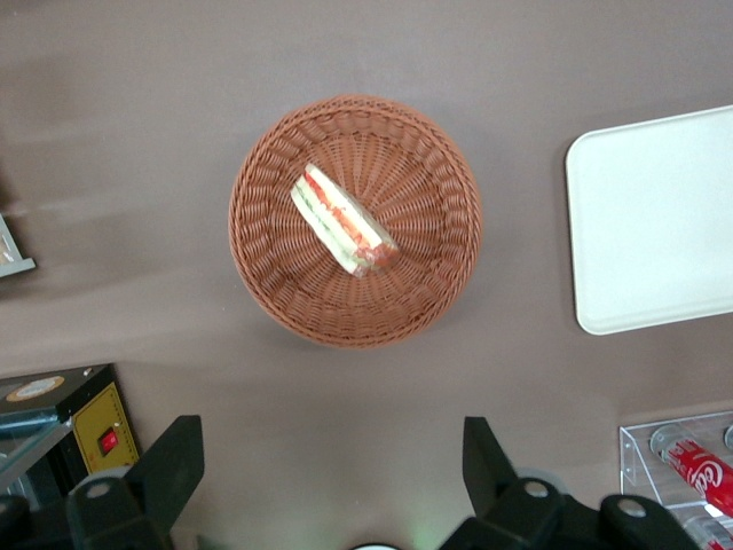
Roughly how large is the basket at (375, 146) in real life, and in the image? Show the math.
Real span ~ 29.2 cm
Edge pixels: (355, 95), (355, 347)
Span in pixels = 347 - 95 = 252 px
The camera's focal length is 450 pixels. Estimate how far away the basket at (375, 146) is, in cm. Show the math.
Depth = focal length * real span / span in pixels = 450 * 29.2 / 252 = 52.1 cm
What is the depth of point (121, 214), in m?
0.562
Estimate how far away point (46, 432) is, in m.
0.477
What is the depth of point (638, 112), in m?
0.538
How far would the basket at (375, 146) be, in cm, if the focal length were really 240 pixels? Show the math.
Depth = focal length * real span / span in pixels = 240 * 29.2 / 252 = 27.8 cm
